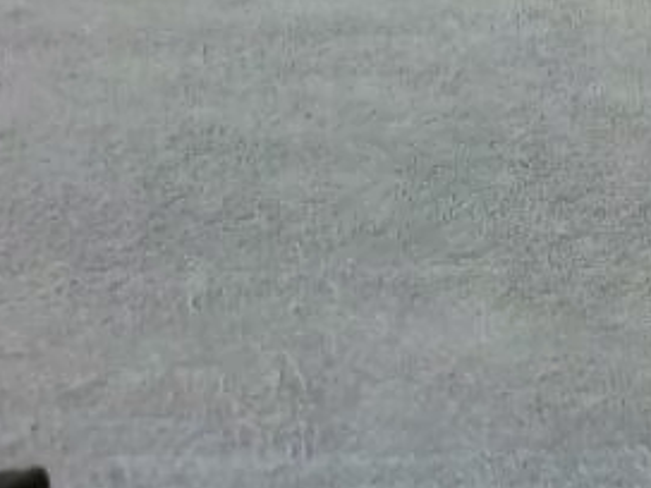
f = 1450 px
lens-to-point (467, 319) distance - 41.4 cm
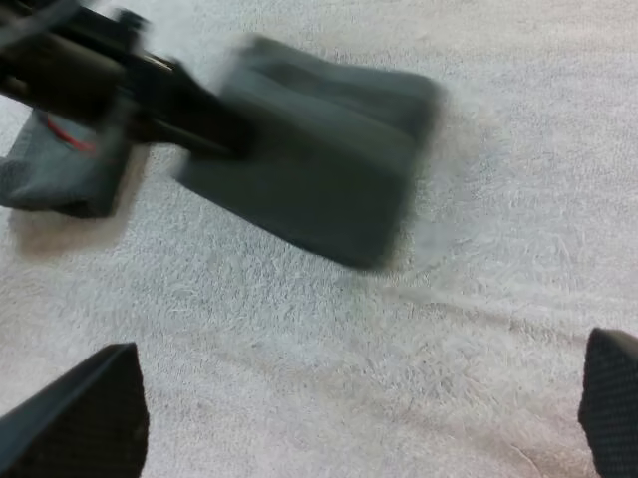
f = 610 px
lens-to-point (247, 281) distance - 45.9 cm
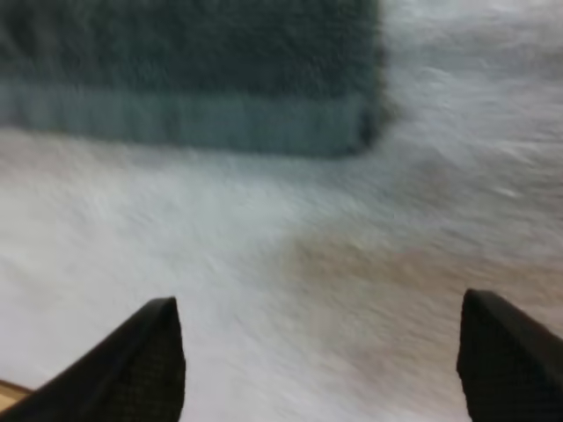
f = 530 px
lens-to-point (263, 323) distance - 18.5 cm
